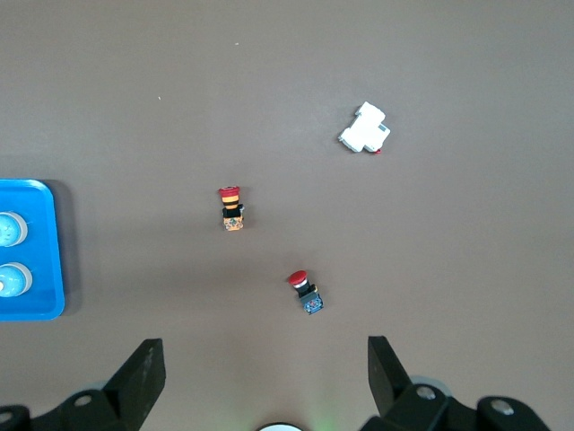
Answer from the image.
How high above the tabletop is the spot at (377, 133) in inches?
1.3 inches
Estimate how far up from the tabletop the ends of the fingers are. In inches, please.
19.5 inches
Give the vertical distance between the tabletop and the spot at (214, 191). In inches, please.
0.0 inches
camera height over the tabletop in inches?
25.5 inches
